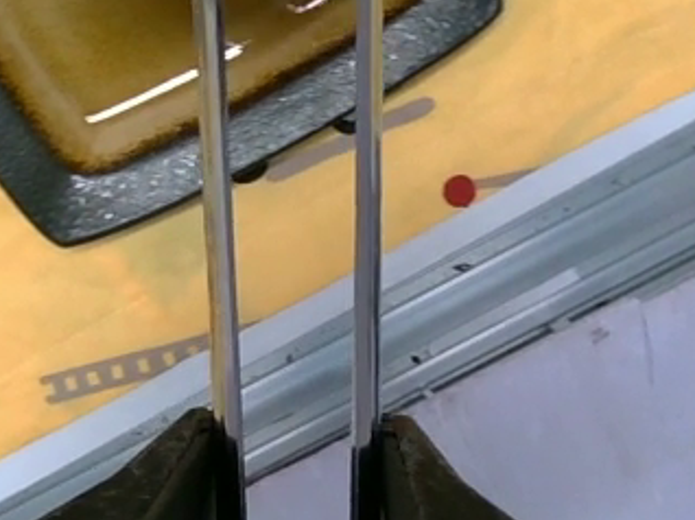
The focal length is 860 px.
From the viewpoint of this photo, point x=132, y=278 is 34.6 cm away.
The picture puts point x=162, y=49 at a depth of 32.2 cm.
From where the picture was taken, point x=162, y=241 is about 34.5 cm away.
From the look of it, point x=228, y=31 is 32.1 cm from the camera.
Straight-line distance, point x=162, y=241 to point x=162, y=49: 7.4 cm.
